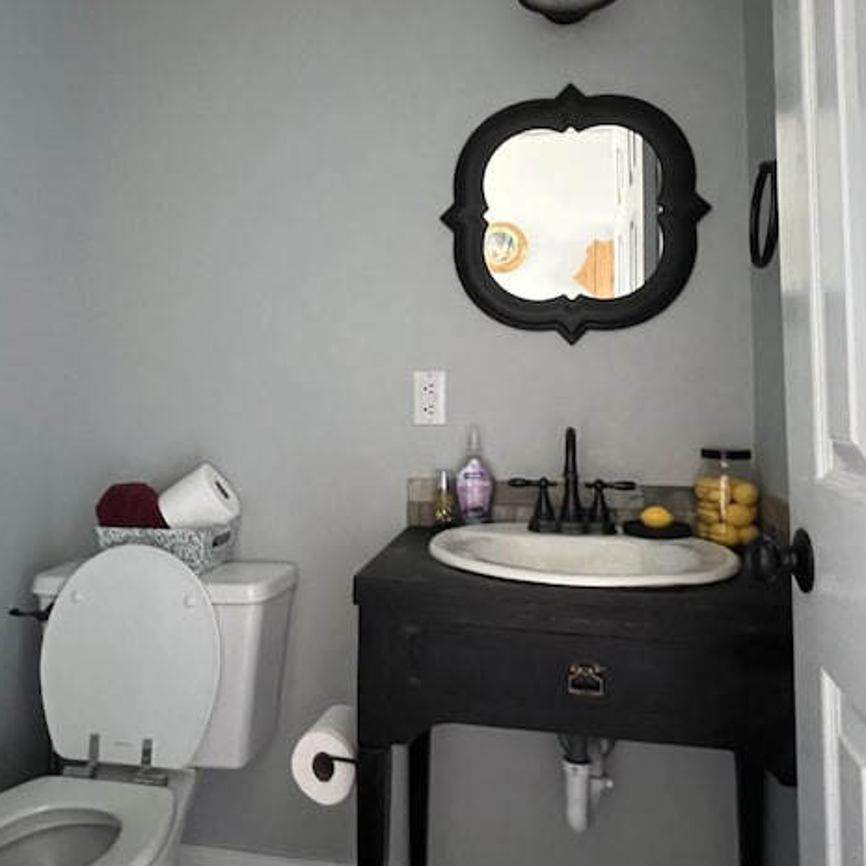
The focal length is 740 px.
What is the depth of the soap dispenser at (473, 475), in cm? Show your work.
Opposite edges: (475, 427), (475, 523)
Real size ≈ 20.4 cm
Apparent size = 523 − 427 = 96 px
Distance from the camera = focal length × real size / apparent size = 740 × 20.4 / 96 = 157.2 cm
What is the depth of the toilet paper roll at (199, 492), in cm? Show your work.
Opposite edges: (158, 502), (240, 503)
Real size ≈ 17.6 cm
Apparent size = √((240 − 158)² + (503 − 502)²) = 82 px
Distance from the camera = focal length × real size / apparent size = 740 × 17.6 / 82 = 158.8 cm
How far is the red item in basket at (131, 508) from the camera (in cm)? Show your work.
Opposite edges: (95, 513), (162, 513)
Real size ≈ 14.3 cm
Apparent size = 162 − 95 = 67 px
Distance from the camera = focal length × real size / apparent size = 740 × 14.3 / 67 = 157.9 cm
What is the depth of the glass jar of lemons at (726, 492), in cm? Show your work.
Opposite edges: (731, 447), (731, 549)
Real size ≈ 19.4 cm
Apparent size = 549 − 447 = 102 px
Distance from the camera = focal length × real size / apparent size = 740 × 19.4 / 102 = 140.7 cm
